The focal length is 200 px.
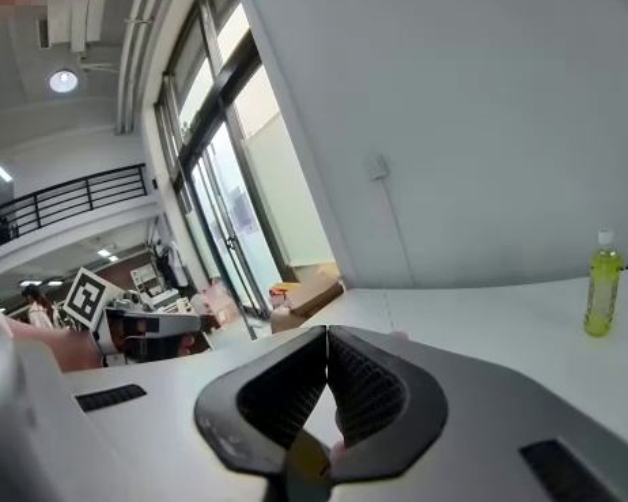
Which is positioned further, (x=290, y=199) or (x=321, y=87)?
(x=290, y=199)

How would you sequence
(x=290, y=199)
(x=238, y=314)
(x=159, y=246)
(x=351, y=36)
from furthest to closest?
(x=159, y=246) → (x=238, y=314) → (x=290, y=199) → (x=351, y=36)

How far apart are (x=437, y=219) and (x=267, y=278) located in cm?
194.6

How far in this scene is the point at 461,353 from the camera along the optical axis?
393 millimetres

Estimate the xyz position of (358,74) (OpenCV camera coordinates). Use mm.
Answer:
(170, -704, 635)

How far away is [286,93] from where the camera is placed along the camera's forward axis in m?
0.864

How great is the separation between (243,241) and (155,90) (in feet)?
12.978

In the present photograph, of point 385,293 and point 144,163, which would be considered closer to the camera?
point 385,293

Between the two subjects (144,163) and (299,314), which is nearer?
(299,314)

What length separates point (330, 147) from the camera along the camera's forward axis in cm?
85.3

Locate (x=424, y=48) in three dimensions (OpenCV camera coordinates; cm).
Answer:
(37.8, -69.0, 44.9)

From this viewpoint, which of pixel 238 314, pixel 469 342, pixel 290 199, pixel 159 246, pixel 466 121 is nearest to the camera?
pixel 469 342

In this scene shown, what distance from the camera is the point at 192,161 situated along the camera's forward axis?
257.0 centimetres

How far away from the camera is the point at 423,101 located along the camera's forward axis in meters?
0.544

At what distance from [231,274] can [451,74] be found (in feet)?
10.376

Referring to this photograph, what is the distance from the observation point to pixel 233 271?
288.9cm

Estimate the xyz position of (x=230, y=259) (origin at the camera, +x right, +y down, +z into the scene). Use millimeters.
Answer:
(-1109, 123, 2672)

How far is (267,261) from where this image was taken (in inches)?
85.03

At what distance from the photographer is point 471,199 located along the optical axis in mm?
579

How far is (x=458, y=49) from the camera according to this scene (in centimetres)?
38.7

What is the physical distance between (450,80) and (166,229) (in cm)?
487.7

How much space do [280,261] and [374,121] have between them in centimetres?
150.5

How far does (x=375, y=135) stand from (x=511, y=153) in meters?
0.493
